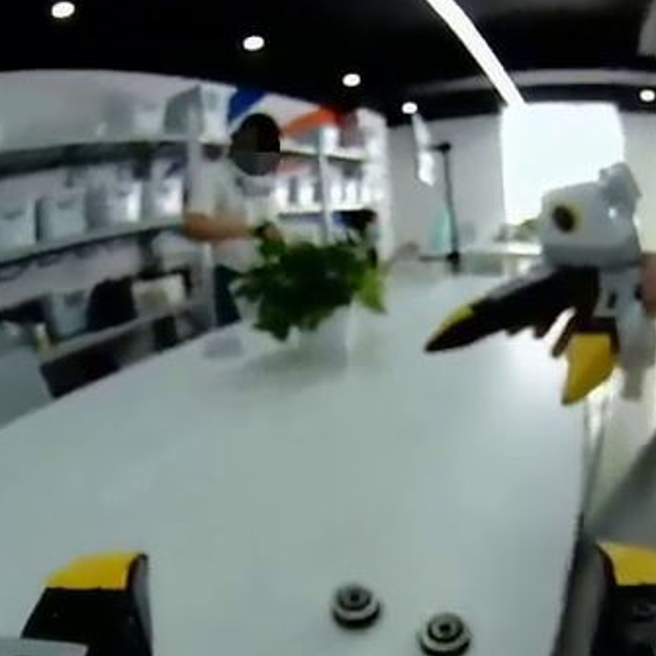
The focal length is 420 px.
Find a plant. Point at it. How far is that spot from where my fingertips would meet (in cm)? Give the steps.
Where the fingertips would meet: at (374, 558), depth ≈ 11.6 cm
Plant: at (302, 281), depth ≈ 89.9 cm
Ahead = object depth − fingertip depth = 89.9 − 11.6 = 78.3 cm
Right of the fingertips ≈ -13.5 cm
Down from the fingertips ≈ -23.7 cm
Distance = √(ahead² + right² + down²) = √(78.3² + (-13.5)² + (-23.7)²) = 82.9 cm
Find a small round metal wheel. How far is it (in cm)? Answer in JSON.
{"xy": [447, 635], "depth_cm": 28.0}
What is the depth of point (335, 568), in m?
0.391
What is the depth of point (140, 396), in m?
0.882
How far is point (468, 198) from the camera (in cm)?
496.6
